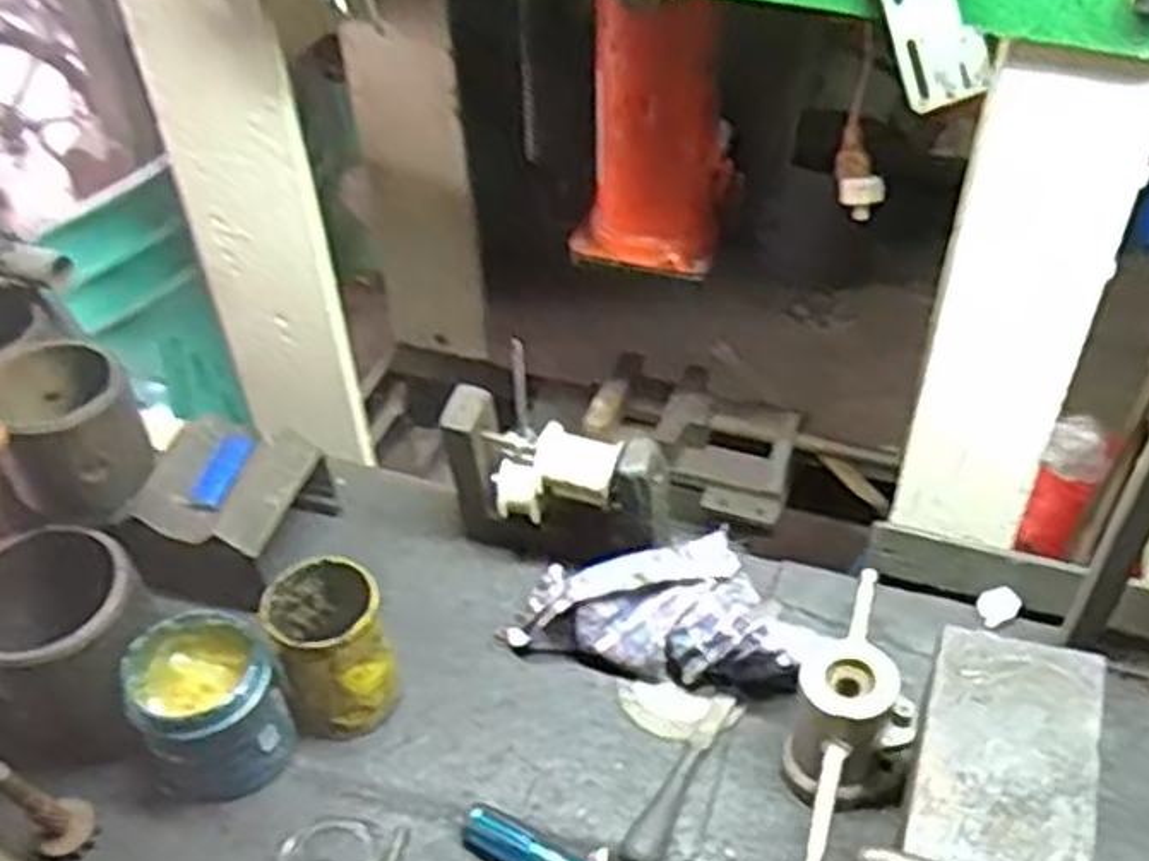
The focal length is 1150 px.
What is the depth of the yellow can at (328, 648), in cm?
81.1
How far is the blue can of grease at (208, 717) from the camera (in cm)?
79.4
